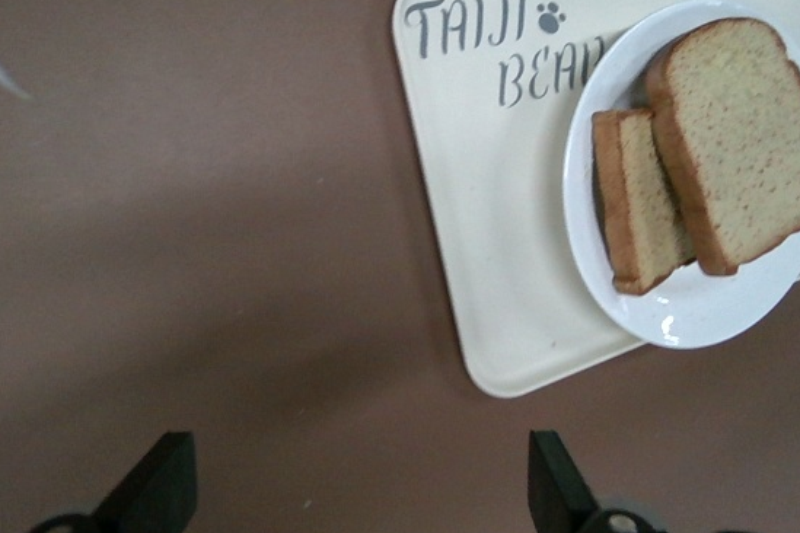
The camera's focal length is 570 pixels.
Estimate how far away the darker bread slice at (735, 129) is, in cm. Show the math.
Real size ≈ 14.0 cm
Opposite edges: (697, 29), (779, 244)
Size in the image = √((779 − 697)² + (244 − 29)²) = 230 px
Depth = focal length × real size ÷ size in the image = 570 × 14.0 ÷ 230 = 34.7 cm
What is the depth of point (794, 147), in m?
0.347
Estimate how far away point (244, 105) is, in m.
0.300
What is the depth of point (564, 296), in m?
0.377
